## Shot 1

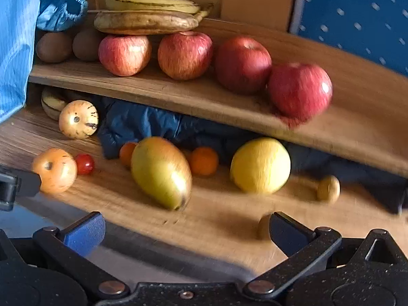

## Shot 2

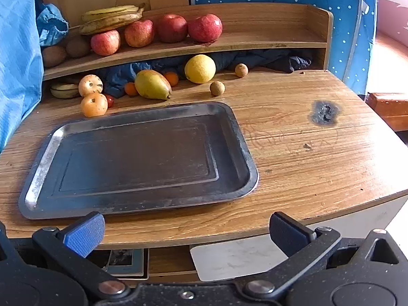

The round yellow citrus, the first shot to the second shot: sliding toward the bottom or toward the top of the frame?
toward the top

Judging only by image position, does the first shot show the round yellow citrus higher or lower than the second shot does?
lower

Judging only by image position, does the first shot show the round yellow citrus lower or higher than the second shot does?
lower

